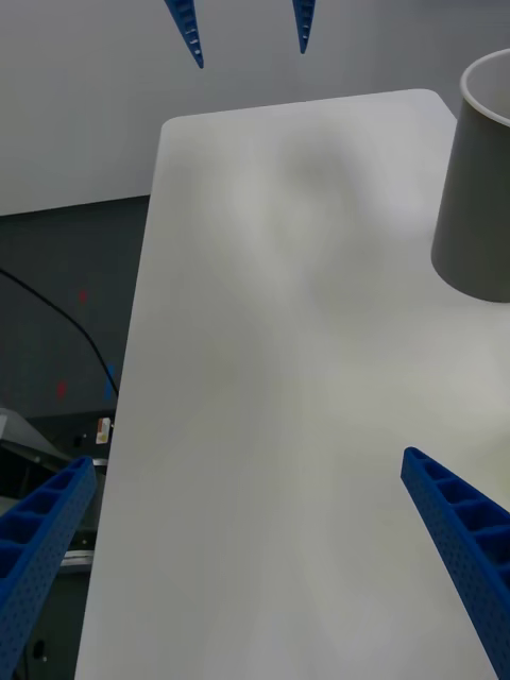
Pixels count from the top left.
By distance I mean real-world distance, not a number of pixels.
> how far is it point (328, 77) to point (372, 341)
Around 153.6 centimeters.
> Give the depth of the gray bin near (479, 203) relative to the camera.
Around 44.7 centimeters.
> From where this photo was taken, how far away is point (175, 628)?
Around 35.3 centimeters.
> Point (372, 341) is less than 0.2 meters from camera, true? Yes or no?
No.
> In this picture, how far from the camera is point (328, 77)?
Around 163.0 centimeters.
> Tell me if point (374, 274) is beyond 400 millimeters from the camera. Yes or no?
Yes.
